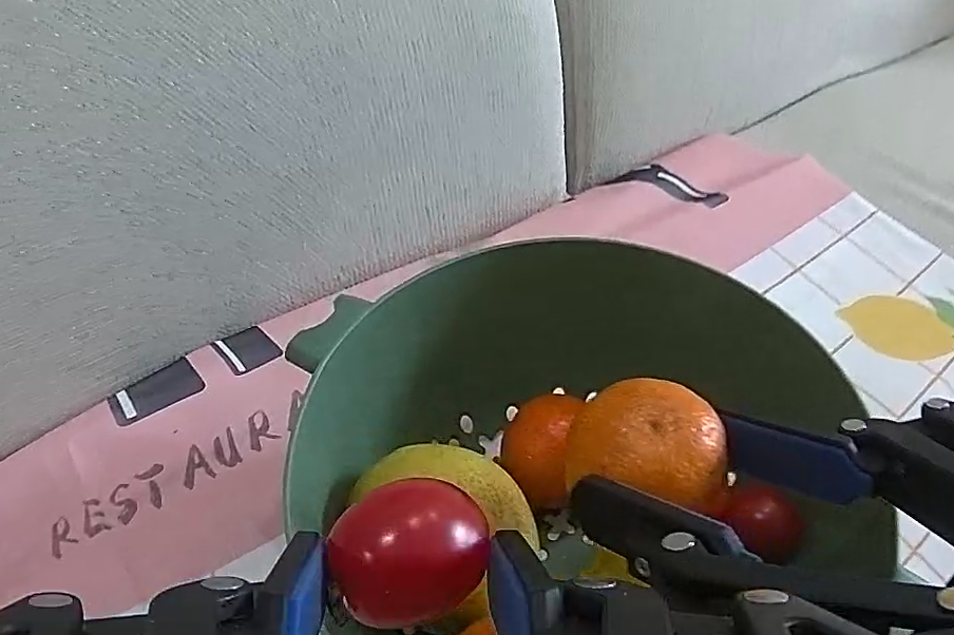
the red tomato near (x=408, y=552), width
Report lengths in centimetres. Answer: It's about 3.1 cm across.
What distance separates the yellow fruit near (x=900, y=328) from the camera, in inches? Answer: It's 14.1 in away.
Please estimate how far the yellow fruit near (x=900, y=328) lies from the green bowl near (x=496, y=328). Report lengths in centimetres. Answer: Around 23.0 cm.
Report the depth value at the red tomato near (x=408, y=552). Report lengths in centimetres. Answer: Somewhere near 13.9 cm.
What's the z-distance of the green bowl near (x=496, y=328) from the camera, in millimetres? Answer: 304 mm, roughly.
